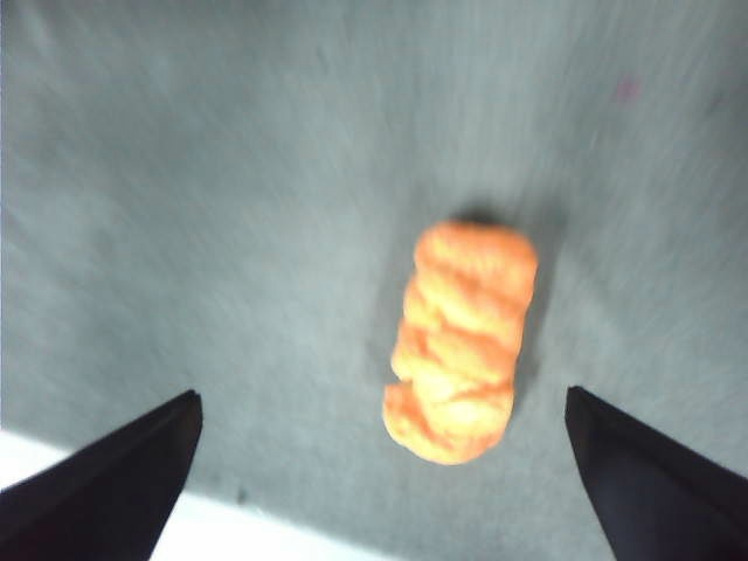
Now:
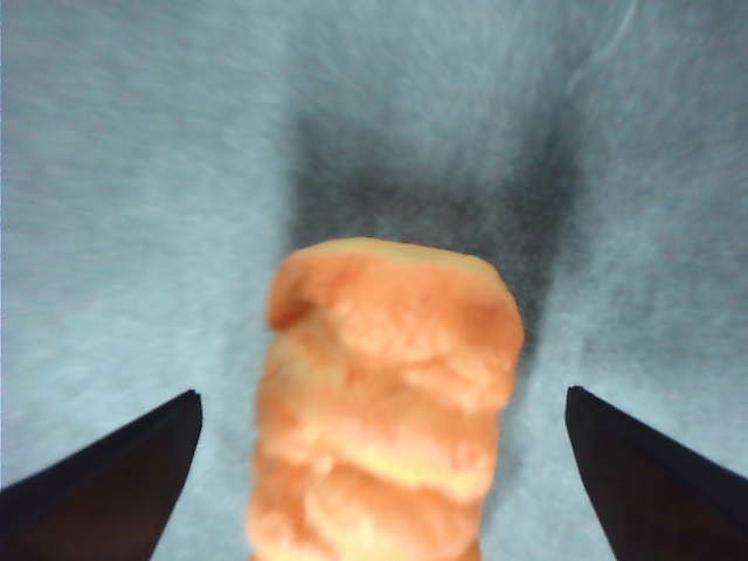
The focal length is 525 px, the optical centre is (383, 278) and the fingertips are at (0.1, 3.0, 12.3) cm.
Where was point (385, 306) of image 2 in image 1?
[473, 249]
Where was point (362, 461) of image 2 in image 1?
[457, 319]
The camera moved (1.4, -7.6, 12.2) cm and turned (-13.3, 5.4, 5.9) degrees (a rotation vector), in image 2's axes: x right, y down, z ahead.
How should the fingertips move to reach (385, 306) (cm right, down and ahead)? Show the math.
In image 1: (473, 249)
Lens distortion: small
Corrected for the turn = (473, 249) rotated by (13.3, -5.4, -5.9) degrees = (415, 117)
Parallax in y = 117 - 306 = -189 px
Pixels from centre = 117 - 278 = -161 px
Depth = (focal length * move down - pixels from centre * move ahead) / parallax = (525 * (-7.6) - (-161) * 12.2) / (-189) = (-3990 - (-1964.2)) / (-189) = -2025.8 / (-189) = 10.7 cm
Right of the camera = (x - centre x) * depth / focal length = (385 - 383) * 10.7 / 525 = 0.0 cm
Down from the camera = (y - centre y) * depth / focal length = (306 - 278) * 10.7 / 525 = 0.6 cm
Offset = (right, down, depth) - fingertips = (0.0, 0.6, 10.7) - (0.1, 3.0, 12.3) = (-0.1, -2.4, -1.6) cm
Between the fingers? no
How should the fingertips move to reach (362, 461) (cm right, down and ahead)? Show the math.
In image 1: (457, 319)
Lens distortion: small
Corrected for the turn = (457, 319) rotated by (13.3, -5.4, -5.9) degrees = (405, 191)
Parallax in y = 191 - 461 = -270 px
Pixels from centre = 191 - 278 = -87 px
Depth = (focal length * move down - pixels from centre * move ahead) / parallax = (525 * (-7.6) - (-87) * 12.2) / (-270) = (-3990 - (-1061.4)) / (-270) = -2928.6 / (-270) = 10.8 cm
Right of the camera = (x - centre x) * depth / focal length = (362 - 383) * 10.8 / 525 = -0.4 cm
Down from the camera = (y - centre y) * depth / focal length = (461 - 278) * 10.8 / 525 = 3.8 cm
Offset = (right, down, depth) - fingertips = (-0.4, 3.8, 10.8) - (0.1, 3.0, 12.3) = (-0.5, 0.8, -1.5) cm
Between the fingers? yes
